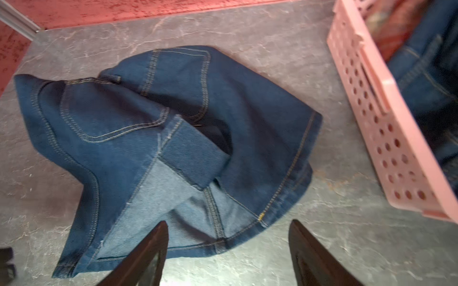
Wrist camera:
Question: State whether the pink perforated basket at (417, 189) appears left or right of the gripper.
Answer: For the pink perforated basket, it's right.

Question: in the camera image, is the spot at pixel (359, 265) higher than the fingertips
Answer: No.

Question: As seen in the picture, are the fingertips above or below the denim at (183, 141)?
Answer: The fingertips appear below the denim at (183, 141) in the picture.

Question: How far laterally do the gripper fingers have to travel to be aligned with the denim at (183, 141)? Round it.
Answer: 5 cm left to line up with the denim at (183, 141).

